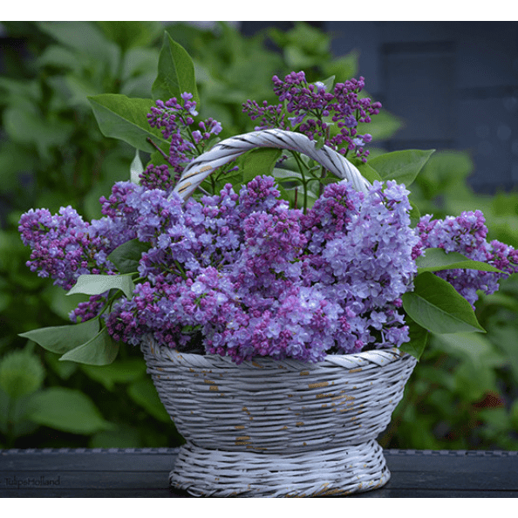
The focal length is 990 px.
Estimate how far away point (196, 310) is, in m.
1.017
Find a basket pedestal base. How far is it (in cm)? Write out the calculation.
Pixel: (279, 472)
Opposite edges: (169, 475), (387, 470)
Apparent span = √((387 - 169)² + (475 - 470)²) = 218 px
Actual span ≈ 23.7 cm
Distance = focal length · actual span / apparent span = 990 · 23.7 / 218 = 107.6 cm
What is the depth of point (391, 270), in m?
1.051
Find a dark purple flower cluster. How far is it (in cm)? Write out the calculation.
Pixel: (318, 112)
Opposite edges: (247, 101), (369, 120)
Apparent span = √((369 - 247)² + (120 - 101)²) = 123 px
Actual span ≈ 13.8 cm
Distance = focal length · actual span / apparent span = 990 · 13.8 / 123 = 111.1 cm
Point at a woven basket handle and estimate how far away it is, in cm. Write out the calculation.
Pixel: (266, 141)
Opposite edges: (184, 169), (344, 157)
Apparent span = √((344 - 184)² + (169 - 157)²) = 160 px
Actual span ≈ 17.7 cm
Distance = focal length · actual span / apparent span = 990 · 17.7 / 160 = 109.5 cm
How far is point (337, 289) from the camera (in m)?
1.062
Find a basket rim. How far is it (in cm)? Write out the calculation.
Pixel: (271, 362)
Opposite edges: (143, 351), (415, 359)
Apparent span = √((415 - 143)² + (359 - 351)²) = 272 px
Actual span ≈ 28.6 cm
Distance = focal length · actual span / apparent span = 990 · 28.6 / 272 = 104.1 cm
